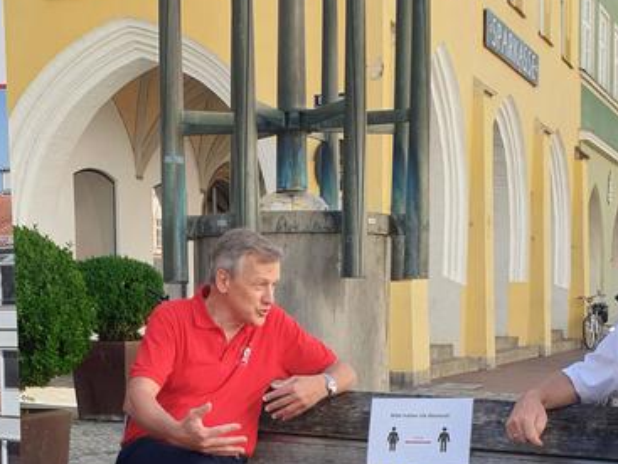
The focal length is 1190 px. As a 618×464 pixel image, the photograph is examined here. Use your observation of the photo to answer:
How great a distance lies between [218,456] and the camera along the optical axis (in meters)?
3.57

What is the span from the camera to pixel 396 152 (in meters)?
5.62

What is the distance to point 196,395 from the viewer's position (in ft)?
12.1

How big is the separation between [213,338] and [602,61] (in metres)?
23.0

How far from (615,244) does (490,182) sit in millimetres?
15425

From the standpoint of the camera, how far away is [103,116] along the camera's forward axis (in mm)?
16457

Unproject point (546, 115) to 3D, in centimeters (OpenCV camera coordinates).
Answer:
(403, -197, 2034)

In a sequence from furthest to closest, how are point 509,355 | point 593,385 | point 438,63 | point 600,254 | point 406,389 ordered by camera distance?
point 600,254, point 509,355, point 438,63, point 406,389, point 593,385

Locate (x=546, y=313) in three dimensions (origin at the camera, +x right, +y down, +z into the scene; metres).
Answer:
(3.99, 1.38, 19.93)

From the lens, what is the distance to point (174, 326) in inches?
146

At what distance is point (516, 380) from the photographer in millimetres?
14633

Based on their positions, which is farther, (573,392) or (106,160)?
(106,160)

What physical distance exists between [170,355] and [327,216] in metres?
2.08

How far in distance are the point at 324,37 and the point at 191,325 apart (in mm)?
3255

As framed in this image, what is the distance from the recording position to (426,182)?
5689 millimetres

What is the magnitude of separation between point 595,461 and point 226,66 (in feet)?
32.5

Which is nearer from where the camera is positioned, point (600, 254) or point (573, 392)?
point (573, 392)

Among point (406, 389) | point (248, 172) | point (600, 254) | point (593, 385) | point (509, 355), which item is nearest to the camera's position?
point (593, 385)

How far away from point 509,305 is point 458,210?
14.7ft

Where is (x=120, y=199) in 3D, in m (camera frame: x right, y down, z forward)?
(-2.67, -0.46, 16.85)

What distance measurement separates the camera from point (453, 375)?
15.0m

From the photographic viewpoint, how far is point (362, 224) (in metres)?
5.34

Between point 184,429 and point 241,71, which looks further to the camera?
point 241,71
